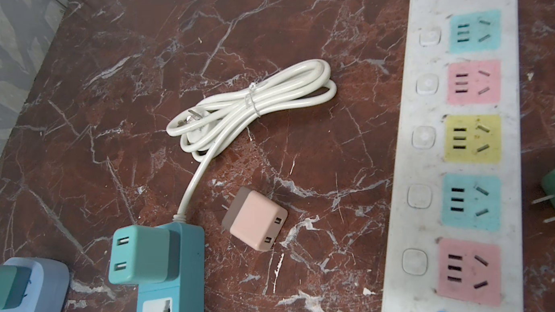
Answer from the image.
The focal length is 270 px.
> Someone wants to drag the pale pink plug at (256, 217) to the blue power strip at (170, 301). Do they drag it right or left in the picture?
Left
> If the fingers spread to 2 centimeters, is the pale pink plug narrow enough for them?
No
> If the robot picked up the pale pink plug, which way would it have to carry it in the image to reach the blue power strip, down or up?
Down
